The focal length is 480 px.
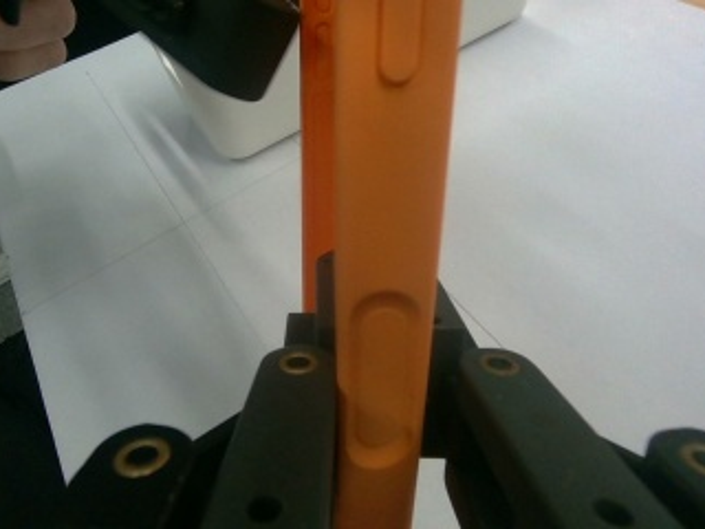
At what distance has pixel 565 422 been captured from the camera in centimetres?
6.4

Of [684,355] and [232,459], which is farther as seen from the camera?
[684,355]

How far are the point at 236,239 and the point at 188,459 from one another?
23.3 cm

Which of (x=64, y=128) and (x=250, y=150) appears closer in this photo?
(x=250, y=150)

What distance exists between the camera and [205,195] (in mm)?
306

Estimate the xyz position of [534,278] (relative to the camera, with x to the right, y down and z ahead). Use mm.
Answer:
(92, 7, 249)

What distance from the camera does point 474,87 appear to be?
0.34 m

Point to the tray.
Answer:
(298, 122)

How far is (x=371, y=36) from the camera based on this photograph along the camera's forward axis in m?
0.05

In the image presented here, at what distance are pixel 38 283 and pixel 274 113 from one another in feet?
0.58

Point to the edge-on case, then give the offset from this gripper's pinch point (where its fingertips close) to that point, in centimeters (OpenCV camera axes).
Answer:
[391,221], offset (0.3, -1.2, -5.2)

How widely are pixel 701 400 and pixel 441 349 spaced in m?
0.19

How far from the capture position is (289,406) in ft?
0.21

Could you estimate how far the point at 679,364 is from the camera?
0.22 metres

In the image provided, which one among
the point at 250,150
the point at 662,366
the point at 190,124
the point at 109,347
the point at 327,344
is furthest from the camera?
the point at 190,124

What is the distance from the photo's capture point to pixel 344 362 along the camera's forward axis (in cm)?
7.0

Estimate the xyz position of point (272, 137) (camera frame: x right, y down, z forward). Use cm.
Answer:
(-5.3, -8.3, 31.2)

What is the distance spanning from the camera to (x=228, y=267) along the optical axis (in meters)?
0.27

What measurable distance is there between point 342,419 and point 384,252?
0.03 meters
